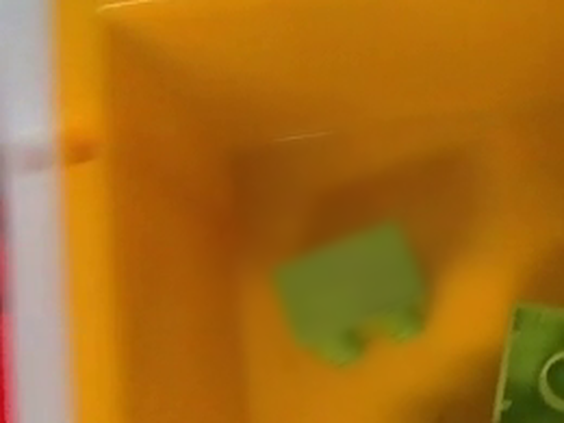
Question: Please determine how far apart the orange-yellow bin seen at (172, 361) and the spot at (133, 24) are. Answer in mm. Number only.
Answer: 64

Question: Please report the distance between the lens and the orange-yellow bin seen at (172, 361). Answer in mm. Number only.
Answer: 170

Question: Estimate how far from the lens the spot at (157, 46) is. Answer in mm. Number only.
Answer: 175

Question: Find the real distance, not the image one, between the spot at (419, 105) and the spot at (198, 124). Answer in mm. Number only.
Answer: 54

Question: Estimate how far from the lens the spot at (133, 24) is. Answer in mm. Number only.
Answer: 168

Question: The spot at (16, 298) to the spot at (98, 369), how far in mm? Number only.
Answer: 21

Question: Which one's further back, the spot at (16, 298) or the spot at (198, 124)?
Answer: spot at (198, 124)

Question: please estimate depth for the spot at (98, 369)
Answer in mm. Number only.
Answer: 150

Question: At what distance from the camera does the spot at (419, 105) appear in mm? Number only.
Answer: 211

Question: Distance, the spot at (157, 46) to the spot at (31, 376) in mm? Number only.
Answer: 68

